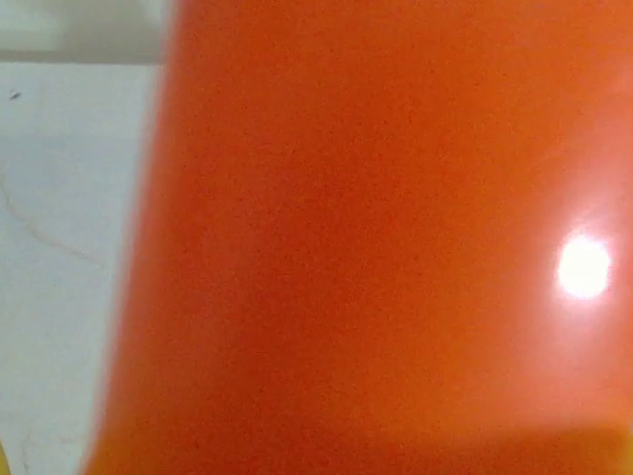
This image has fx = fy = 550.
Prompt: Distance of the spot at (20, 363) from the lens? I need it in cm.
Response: That's 27.9 cm.

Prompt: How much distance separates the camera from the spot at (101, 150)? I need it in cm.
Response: Maybe 44.8 cm.

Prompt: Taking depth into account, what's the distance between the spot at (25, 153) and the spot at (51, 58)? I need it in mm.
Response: Around 236 mm.

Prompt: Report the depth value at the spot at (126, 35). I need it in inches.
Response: Its depth is about 24.4 in.

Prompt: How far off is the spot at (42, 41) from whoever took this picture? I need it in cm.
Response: Roughly 61.1 cm from the viewpoint.

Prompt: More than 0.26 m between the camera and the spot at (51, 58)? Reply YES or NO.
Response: YES

